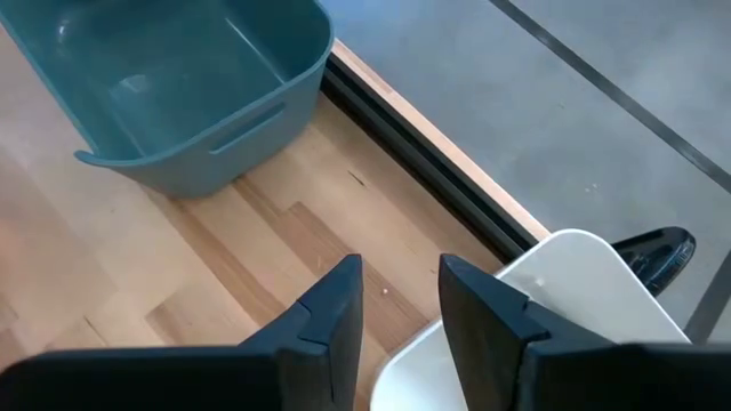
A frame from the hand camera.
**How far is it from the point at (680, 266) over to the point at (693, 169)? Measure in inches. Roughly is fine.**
Close to 64 in.

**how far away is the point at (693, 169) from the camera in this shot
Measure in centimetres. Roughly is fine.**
It's roughly 143 cm from the lens.

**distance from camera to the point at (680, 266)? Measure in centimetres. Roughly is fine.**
Somewhere near 21 cm.

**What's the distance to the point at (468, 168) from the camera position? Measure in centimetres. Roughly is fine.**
26 cm.

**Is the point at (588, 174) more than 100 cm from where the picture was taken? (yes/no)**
Yes

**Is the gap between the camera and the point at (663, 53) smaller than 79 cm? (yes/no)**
No

